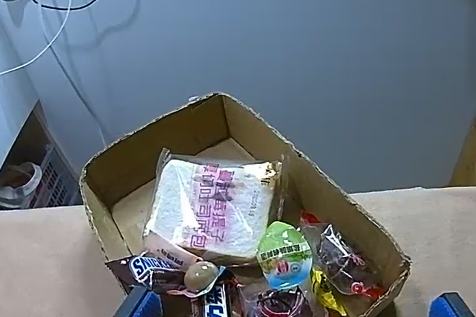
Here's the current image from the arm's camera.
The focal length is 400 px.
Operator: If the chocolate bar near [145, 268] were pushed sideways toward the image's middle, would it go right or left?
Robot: right
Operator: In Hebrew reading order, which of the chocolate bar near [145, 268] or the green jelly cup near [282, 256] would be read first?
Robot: the green jelly cup
